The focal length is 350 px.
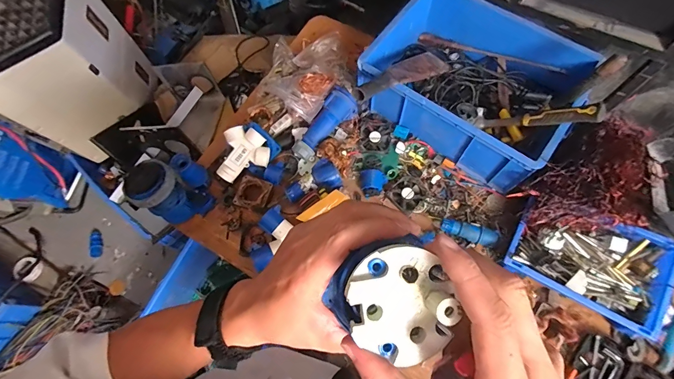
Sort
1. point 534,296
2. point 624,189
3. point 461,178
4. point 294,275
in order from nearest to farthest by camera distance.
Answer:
point 294,275 < point 624,189 < point 534,296 < point 461,178

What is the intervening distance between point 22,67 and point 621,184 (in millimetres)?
1422

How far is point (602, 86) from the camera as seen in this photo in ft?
3.53

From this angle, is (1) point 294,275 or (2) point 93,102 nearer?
(1) point 294,275

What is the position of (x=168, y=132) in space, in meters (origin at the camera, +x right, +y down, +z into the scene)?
(-0.528, -0.179, 1.083)

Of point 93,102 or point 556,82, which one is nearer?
point 556,82

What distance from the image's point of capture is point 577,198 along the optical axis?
0.76m

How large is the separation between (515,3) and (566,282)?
70.7cm

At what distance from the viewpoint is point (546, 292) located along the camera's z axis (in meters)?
0.83

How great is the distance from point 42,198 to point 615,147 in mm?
2017

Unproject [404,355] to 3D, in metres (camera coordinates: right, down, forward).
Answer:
(0.038, 0.093, 0.194)

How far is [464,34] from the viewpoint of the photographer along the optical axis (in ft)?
3.34

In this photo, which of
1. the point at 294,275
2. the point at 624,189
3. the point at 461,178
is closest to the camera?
the point at 294,275

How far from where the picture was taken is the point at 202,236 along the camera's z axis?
35.64 inches

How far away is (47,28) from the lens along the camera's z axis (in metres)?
0.90

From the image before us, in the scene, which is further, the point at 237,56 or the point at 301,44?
the point at 237,56

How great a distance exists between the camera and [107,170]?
1452 millimetres

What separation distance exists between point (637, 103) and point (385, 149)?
95.2cm

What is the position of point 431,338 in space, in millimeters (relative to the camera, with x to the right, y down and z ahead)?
(53, 84, 196)

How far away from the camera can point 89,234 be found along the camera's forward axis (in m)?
1.63

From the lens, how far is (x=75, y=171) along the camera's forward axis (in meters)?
1.52

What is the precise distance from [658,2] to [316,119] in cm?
81.3

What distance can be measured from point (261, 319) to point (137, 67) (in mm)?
1449
